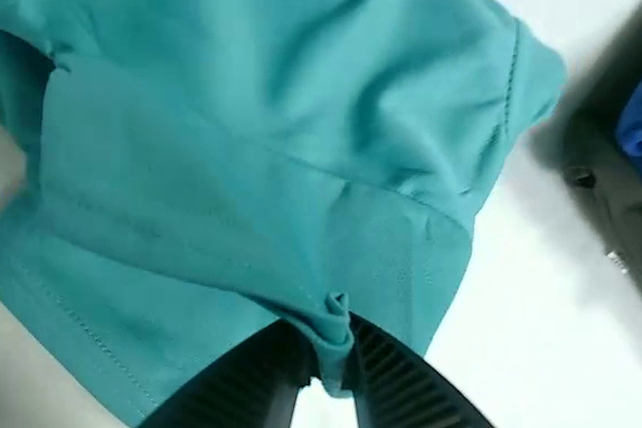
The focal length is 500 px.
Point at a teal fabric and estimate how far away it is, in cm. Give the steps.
Location: (229, 100)
Edge pixels: (12, 203), (482, 203)
Size in pixels = 482 − 12 = 470 px
True size ≈ 17.9 cm
Depth = focal length × true size ÷ size in pixels = 500 × 17.9 ÷ 470 = 19.0 cm
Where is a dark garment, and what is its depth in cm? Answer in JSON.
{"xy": [638, 228], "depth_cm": 22.2}
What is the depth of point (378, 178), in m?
0.21
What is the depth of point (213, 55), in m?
0.19
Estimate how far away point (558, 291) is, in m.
0.24
